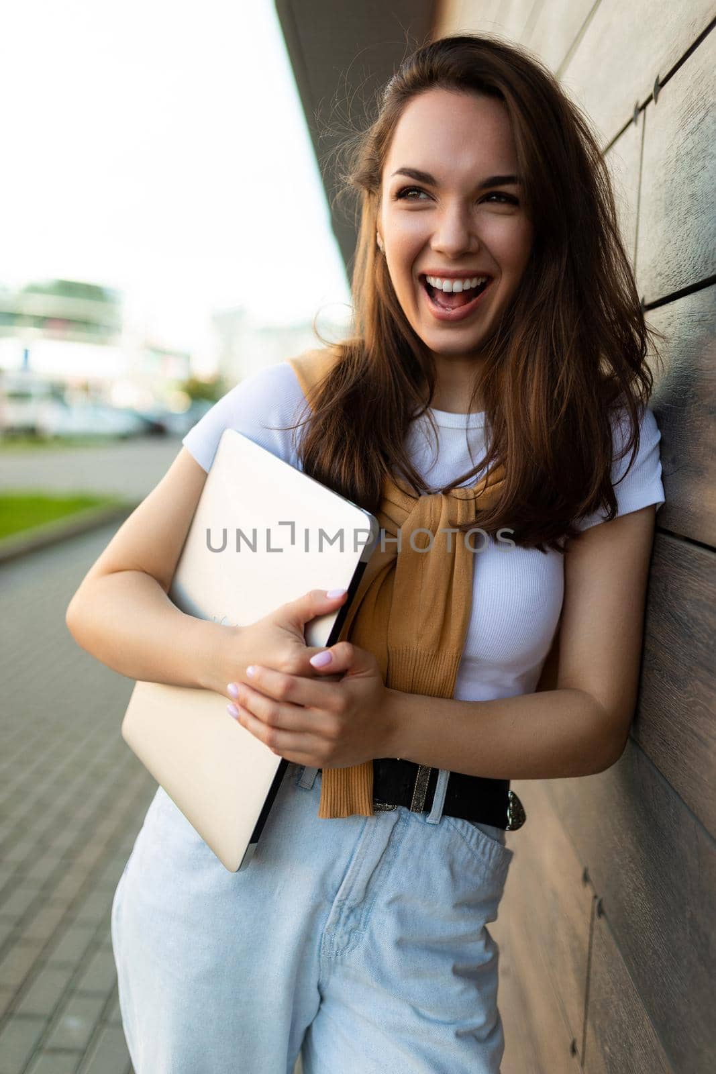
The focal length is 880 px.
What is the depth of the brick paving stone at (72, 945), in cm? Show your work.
Edges: (87, 924), (62, 962)
Physical size ≈ 16.7 cm
Size in the image = √((87 − 62)² + (962 − 924)²) = 45 px
Distance from the camera = focal length × physical size ÷ size in the image = 880 × 16.7 ÷ 45 = 326.6 cm
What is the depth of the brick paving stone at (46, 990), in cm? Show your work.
Edges: (65, 965), (30, 1014)
Physical size ≈ 20.3 cm
Size in the image = √((65 − 30)² + (1014 − 965)²) = 60 px
Distance from the camera = focal length × physical size ÷ size in the image = 880 × 20.3 ÷ 60 = 297.7 cm
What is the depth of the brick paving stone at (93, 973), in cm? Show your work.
Edges: (107, 945), (87, 993)
Physical size ≈ 18.2 cm
Size in the image = √((107 − 87)² + (993 − 945)²) = 52 px
Distance from the camera = focal length × physical size ÷ size in the image = 880 × 18.2 ÷ 52 = 308.0 cm
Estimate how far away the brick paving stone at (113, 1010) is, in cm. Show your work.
Edges: (113, 987), (118, 1029)
Physical size ≈ 14.0 cm
Size in the image = √((118 − 113)² + (1029 − 987)²) = 42 px
Distance from the camera = focal length × physical size ÷ size in the image = 880 × 14.0 ÷ 42 = 293.3 cm
